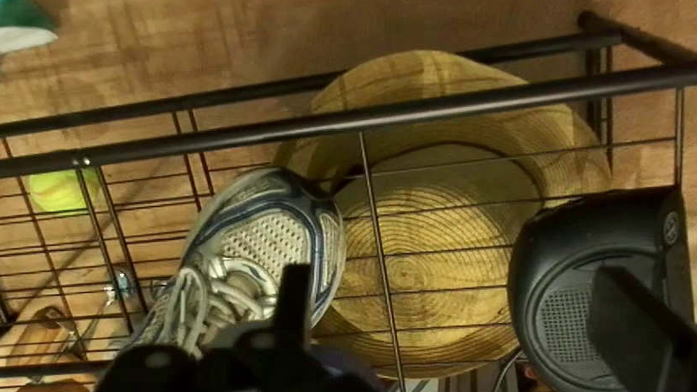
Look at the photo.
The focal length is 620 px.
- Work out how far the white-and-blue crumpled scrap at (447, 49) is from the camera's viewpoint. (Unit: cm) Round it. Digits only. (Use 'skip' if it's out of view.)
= skip
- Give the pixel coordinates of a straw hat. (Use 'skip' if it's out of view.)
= (432, 260)
